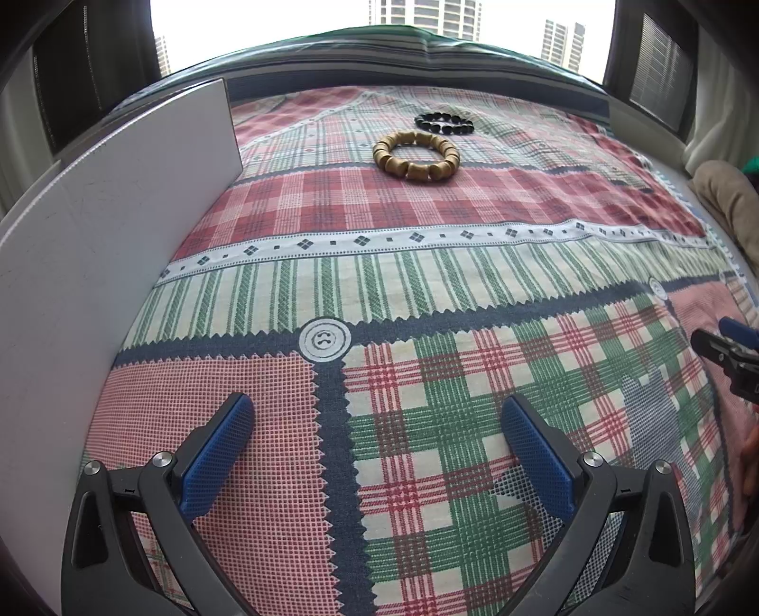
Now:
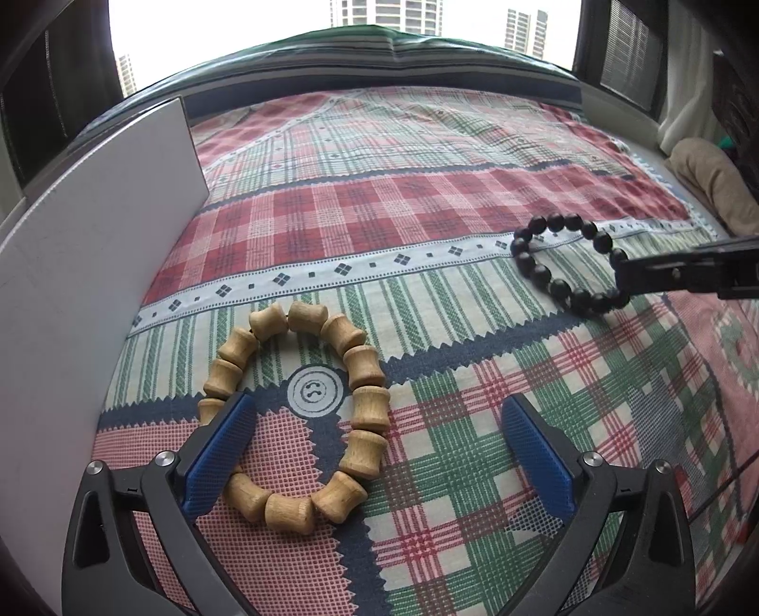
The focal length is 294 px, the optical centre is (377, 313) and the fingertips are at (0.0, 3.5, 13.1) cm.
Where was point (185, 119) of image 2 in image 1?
[227, 99]
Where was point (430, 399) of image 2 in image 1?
[429, 356]
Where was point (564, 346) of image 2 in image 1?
[561, 328]
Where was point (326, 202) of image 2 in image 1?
[352, 184]
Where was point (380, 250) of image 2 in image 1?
[397, 228]
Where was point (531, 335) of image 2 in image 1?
[530, 314]
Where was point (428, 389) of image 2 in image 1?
[429, 347]
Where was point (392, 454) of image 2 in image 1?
[388, 402]
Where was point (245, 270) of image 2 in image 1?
[272, 234]
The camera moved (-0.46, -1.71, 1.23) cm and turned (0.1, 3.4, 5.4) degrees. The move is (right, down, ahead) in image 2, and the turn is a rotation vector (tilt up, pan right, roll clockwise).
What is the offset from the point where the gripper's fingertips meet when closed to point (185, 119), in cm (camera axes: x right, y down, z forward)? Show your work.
In image 1: (227, 99)
Lens distortion: too large to triangulate
Depth by eye ≈ 15.5 cm
Right of the camera ≈ -15.1 cm
Down from the camera ≈ -15.3 cm
Offset = (right, down, depth) - fingertips = (-15.1, -15.3, 15.5) - (0.0, 3.5, 13.1) = (-15.1, -18.8, 2.4) cm
Would the fingertips close on that exact spot? no
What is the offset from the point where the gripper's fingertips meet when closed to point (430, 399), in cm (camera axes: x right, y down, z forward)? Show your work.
In image 1: (429, 356)
Lens distortion: small
Corrected for the turn = (429, 356) rotated by (-0.1, -3.4, -5.4) degrees = (415, 352)
Shift in y = 352 - 399 = -47 px
Pixels from centre = 352 - 313 = 39 px
Depth = (focal length × move down - pixels from centre × move ahead) / shift = (294 × (-1.71) - 39 × 1.23) / (-47) = (-502.74 - 47.97) / (-47) = -550.71 / (-47) = 11.7 cm
Right of the camera ≈ 2.2 cm
Down from the camera ≈ 3.6 cm
Offset = (right, down, depth) - fingertips = (2.2, 3.6, 11.7) - (0.0, 3.5, 13.1) = (2.2, 0.1, -1.4) cm
Would the fingertips close on that exact spot? maybe
